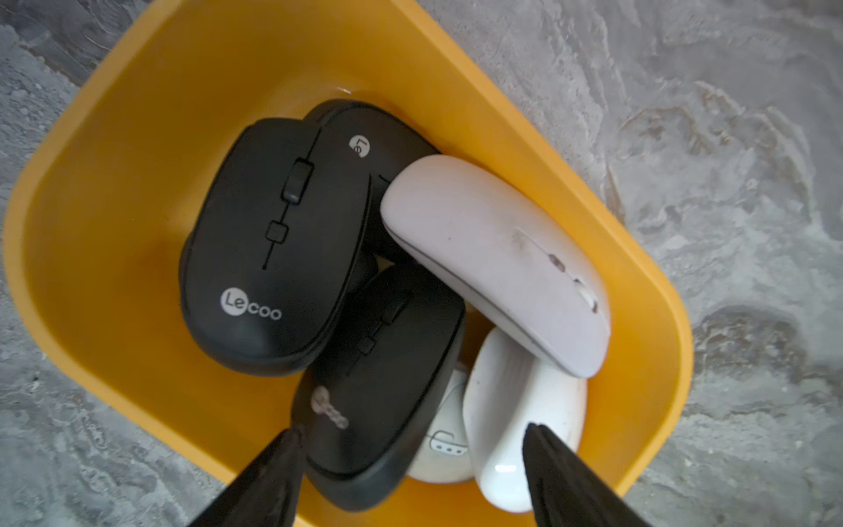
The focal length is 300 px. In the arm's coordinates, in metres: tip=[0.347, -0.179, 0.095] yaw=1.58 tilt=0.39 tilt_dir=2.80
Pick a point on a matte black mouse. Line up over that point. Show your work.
Matte black mouse: at (379, 387)
Going straight down, the gripper lands at: (410, 418)
Offset right in the image ≈ -0.010 m
Offset up in the image ≈ 0.007 m
Image right, in the arm's axes = (cos(yaw), sin(yaw)) = (cos(1.58), sin(1.58)) = (-0.009, 1.000)
Image up, in the arm's axes = (-sin(yaw), cos(yaw)) = (-1.000, -0.009)
Move = offset right · image right + offset up · image up = -0.010 · (-0.009, 1.000) + 0.007 · (-1.000, -0.009) = (-0.007, -0.010) m
New position = tip + move = (0.347, -0.179) + (-0.007, -0.010) = (0.340, -0.189) m
Length of the move = √((-0.007)² + (-0.010)²) = 0.012 m
Lined up to begin with (within 0.02 m)? 0.012 < 0.02, so yes
